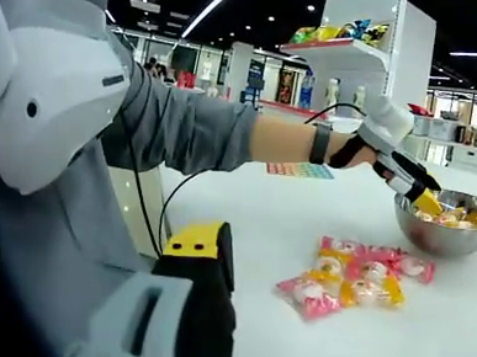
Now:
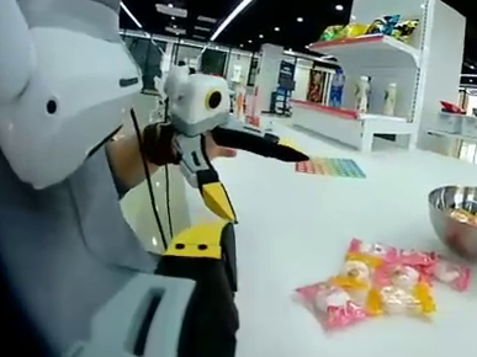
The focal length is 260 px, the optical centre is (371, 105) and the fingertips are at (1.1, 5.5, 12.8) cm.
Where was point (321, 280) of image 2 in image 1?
[297, 275]
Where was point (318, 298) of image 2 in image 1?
[296, 291]
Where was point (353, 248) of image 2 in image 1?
[325, 245]
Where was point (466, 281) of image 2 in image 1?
[431, 275]
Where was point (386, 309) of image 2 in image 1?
[358, 301]
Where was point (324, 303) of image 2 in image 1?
[302, 295]
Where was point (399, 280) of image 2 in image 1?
[369, 274]
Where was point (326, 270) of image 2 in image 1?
[300, 265]
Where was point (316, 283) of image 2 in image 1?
[293, 278]
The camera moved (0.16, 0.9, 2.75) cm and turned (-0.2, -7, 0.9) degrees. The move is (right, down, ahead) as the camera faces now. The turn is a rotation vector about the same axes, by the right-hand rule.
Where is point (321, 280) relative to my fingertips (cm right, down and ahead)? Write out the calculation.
Same point in image 1: (297, 275)
Lens distortion: too large to triangulate
Depth ≈ 26.4 cm
Right of the camera ≈ -6.1 cm
Down from the camera ≈ 21.8 cm
From the fingertips = (right, down, depth) - fingertips = (-6.1, 21.8, 26.4) - (1.1, 5.5, 12.8) = (-7.2, 16.3, 13.6) cm
If I closed now, would that point be between the fingertips? no
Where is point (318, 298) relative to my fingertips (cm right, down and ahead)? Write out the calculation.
Same point in image 1: (296, 291)
Lens distortion: too large to triangulate
Depth ≈ 21.2 cm
Right of the camera ≈ -5.5 cm
Down from the camera ≈ 20.2 cm
From the fingertips = (right, down, depth) - fingertips = (-5.5, 20.2, 21.2) - (1.1, 5.5, 12.8) = (-6.6, 14.7, 8.4) cm
If I closed now, would that point be between the fingertips? no
